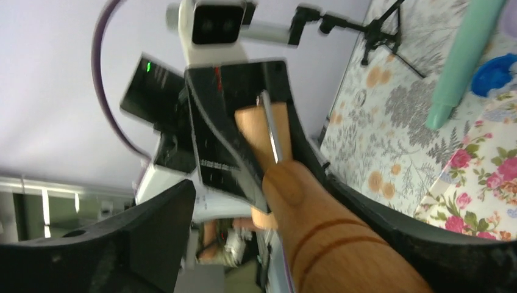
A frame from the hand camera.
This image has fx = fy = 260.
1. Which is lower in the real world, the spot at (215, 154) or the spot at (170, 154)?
The spot at (215, 154)
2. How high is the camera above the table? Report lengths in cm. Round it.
32 cm
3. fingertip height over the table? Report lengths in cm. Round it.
28 cm
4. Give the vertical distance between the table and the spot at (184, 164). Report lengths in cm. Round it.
34 cm
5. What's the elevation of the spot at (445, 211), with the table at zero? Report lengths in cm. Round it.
0 cm
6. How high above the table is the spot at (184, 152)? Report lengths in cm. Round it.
34 cm
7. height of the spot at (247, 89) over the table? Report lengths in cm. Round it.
29 cm
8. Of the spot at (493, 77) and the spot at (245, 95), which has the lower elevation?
The spot at (493, 77)
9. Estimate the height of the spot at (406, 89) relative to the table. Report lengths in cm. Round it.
0 cm
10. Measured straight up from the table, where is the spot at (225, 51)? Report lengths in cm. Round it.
31 cm
